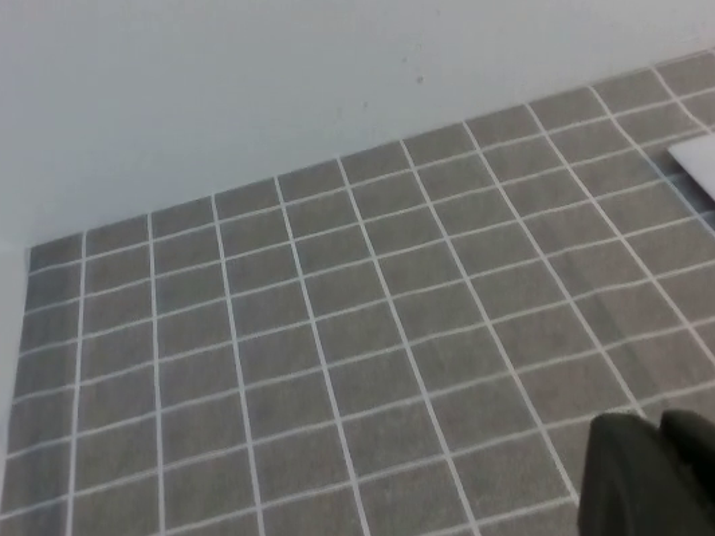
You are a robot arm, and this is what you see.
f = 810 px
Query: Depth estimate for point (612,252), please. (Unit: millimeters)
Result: 498 mm or so.
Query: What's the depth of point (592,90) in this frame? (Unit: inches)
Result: Depth: 25 in.
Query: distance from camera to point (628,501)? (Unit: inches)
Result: About 4 in.
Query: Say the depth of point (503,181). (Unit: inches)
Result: Roughly 22 in.
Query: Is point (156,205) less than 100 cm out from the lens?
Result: yes
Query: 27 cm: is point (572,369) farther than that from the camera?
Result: yes
